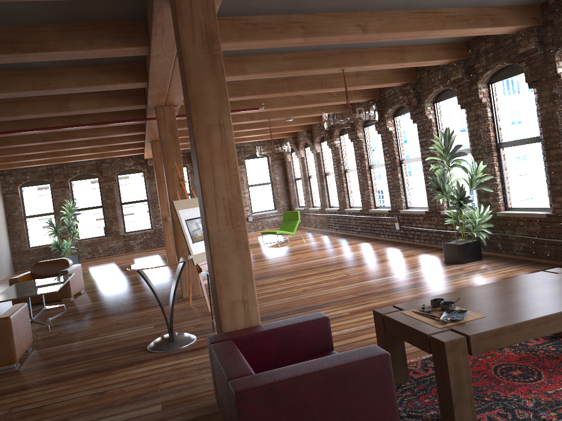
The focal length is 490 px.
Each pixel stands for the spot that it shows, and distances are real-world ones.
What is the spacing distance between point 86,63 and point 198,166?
11.1 ft

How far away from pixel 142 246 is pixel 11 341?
11246 mm

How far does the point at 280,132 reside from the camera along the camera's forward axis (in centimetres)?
1437

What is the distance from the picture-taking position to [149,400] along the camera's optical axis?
12.8ft

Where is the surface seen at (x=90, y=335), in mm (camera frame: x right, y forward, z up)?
(-2459, 6268, -1899)

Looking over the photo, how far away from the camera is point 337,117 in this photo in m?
6.83

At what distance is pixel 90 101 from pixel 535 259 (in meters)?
6.93

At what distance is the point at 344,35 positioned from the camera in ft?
17.8

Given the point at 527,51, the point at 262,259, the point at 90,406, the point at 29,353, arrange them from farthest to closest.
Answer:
1. the point at 262,259
2. the point at 527,51
3. the point at 29,353
4. the point at 90,406

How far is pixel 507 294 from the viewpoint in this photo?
354cm

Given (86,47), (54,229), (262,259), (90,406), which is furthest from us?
(54,229)

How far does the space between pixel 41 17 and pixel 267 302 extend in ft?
14.2

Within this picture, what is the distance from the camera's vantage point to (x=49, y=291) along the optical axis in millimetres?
6755

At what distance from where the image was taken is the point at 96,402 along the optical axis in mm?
4028

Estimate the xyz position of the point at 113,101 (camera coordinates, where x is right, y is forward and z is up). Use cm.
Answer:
(-259, 752, 135)

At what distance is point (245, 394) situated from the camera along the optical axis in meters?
2.39

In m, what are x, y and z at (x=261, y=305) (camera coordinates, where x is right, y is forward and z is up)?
(-0.26, 6.56, -1.59)

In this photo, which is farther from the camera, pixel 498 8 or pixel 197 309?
pixel 197 309

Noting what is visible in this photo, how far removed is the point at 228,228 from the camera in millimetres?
3514

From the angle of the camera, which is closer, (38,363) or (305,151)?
(38,363)

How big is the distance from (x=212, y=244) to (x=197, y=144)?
722mm

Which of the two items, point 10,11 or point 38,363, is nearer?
point 10,11

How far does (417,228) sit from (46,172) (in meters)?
12.0
